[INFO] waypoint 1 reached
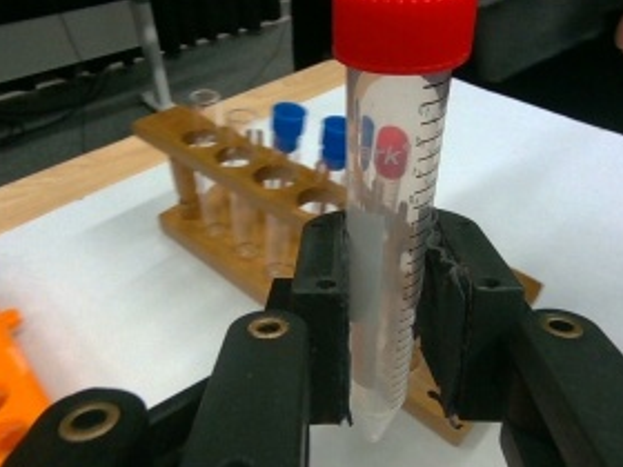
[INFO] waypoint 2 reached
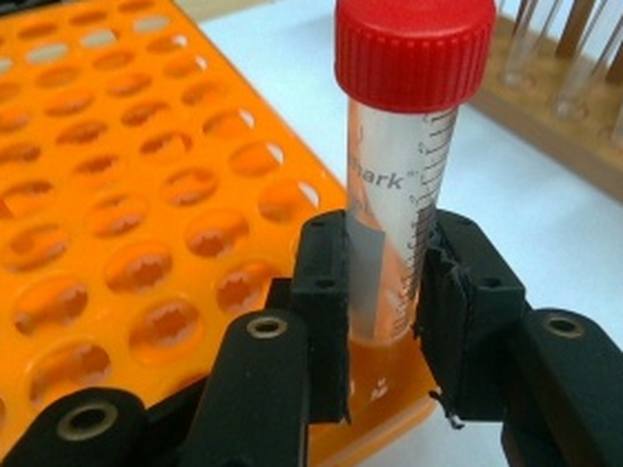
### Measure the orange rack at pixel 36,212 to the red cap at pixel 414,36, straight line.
13.6 centimeters

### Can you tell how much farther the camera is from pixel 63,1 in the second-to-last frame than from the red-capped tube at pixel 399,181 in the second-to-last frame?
172.5 centimeters

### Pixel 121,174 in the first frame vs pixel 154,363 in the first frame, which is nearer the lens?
Pixel 154,363 in the first frame

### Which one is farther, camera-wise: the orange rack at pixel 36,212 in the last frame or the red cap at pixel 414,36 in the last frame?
The orange rack

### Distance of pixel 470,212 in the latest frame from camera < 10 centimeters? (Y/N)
N

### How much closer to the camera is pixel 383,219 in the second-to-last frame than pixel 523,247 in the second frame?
11.1 centimeters

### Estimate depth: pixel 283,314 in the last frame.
7.3 centimeters

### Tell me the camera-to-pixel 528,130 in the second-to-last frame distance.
45.5 centimeters

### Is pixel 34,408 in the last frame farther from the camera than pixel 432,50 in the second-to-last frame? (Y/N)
Y

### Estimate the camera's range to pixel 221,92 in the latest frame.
18.7 centimeters

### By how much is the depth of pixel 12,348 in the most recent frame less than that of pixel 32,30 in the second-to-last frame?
135.8 centimeters

